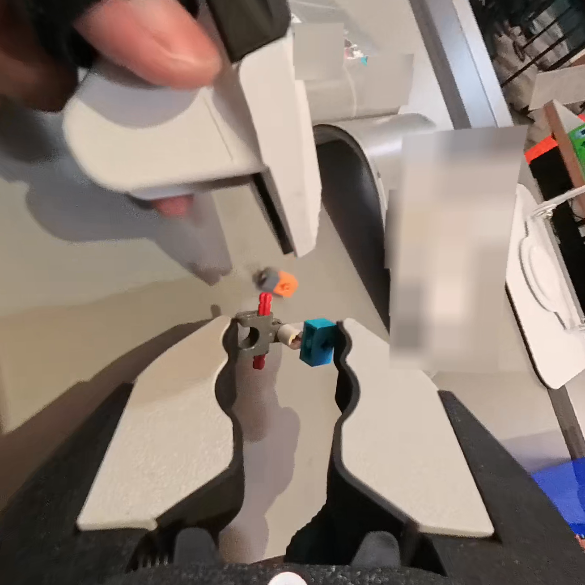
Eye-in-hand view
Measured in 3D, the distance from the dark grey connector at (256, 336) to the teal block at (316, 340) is two centimetres.
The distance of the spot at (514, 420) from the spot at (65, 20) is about thirty-four centimetres.
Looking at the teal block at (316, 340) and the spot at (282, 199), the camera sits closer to the spot at (282, 199).
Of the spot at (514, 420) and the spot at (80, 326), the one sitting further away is the spot at (514, 420).
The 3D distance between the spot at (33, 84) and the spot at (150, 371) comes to nine centimetres.
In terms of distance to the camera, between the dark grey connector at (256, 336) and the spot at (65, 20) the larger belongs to the dark grey connector at (256, 336).
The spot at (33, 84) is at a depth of eleven centimetres.
